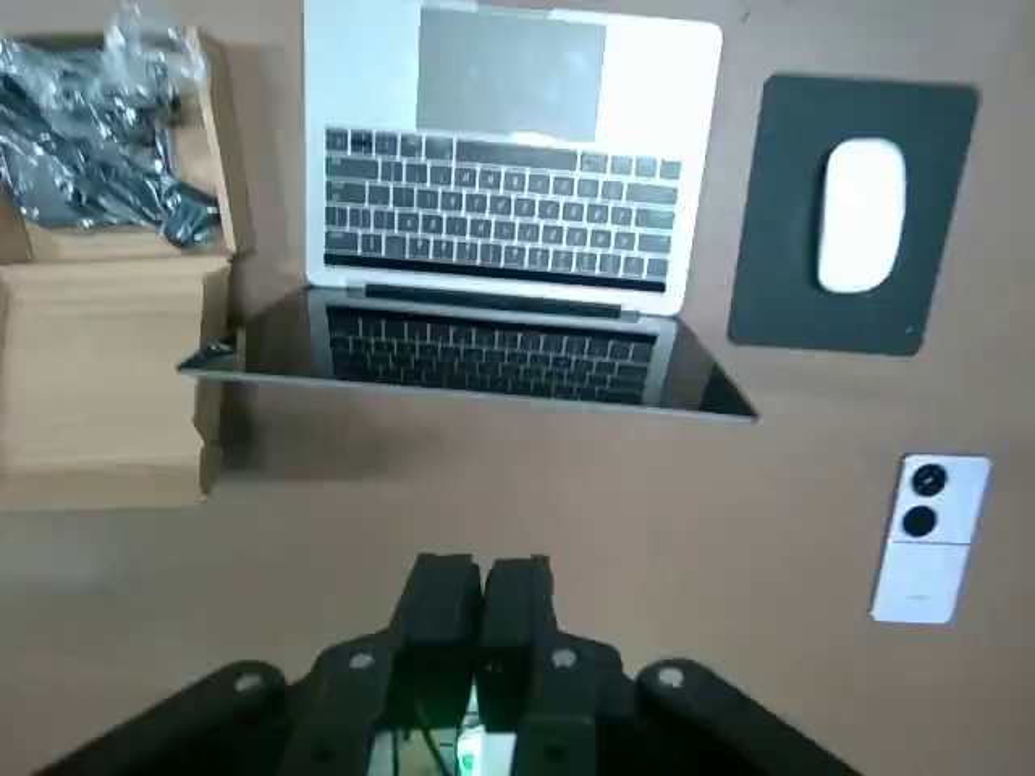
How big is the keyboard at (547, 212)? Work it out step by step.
Physical size ≈ 27.3 cm
Edges: (325, 195), (673, 223)
Size in pixels = √((673 − 325)² + (223 − 195)²) = 349 px
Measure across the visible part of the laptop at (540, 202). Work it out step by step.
Physical size ≈ 30.4 cm
Edges: (306, 182), (694, 216)
Size in pixels = √((694 − 306)² + (216 − 182)²) = 389 px
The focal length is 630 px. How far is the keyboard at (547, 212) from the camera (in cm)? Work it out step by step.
Depth = focal length × physical size / size in pixels = 630 × 27.3 / 349 = 49.3 cm
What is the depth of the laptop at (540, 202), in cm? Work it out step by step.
Depth = focal length × physical size / size in pixels = 630 × 30.4 / 389 = 49.2 cm
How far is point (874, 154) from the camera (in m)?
0.461
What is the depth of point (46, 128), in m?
0.444
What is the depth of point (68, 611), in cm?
59.6
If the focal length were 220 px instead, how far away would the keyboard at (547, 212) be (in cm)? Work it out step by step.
Depth = focal length × physical size / size in pixels = 220 × 27.3 / 349 = 17.2 cm
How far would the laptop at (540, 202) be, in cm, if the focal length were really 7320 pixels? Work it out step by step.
Depth = focal length × physical size / size in pixels = 7320 × 30.4 / 389 = 572.1 cm
